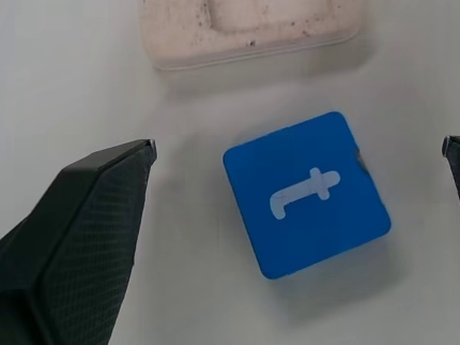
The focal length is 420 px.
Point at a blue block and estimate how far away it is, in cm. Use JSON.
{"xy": [310, 204], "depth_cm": 9.5}
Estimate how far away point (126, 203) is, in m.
0.084
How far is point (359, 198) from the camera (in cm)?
9.6
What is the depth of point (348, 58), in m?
0.124
